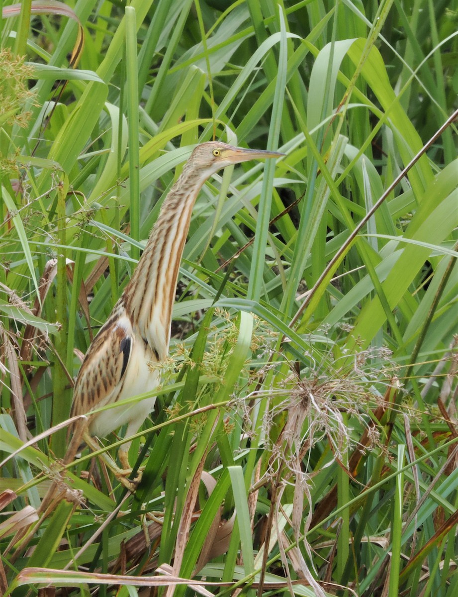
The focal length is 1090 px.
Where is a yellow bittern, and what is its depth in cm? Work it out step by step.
Position in the image: (145, 311)
Opposite edges: (92, 447), (214, 141)
Apparent size = sqrt((214 - 92)**2 + (447 - 141)**2) = 329 px
Physical size ~ 28.0 cm
Distance = focal length * physical size / apparent size = 1090 * 28.0 / 329 = 92.8 cm
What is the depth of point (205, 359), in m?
0.742
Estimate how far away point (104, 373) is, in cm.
92.6
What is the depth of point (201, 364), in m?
0.731
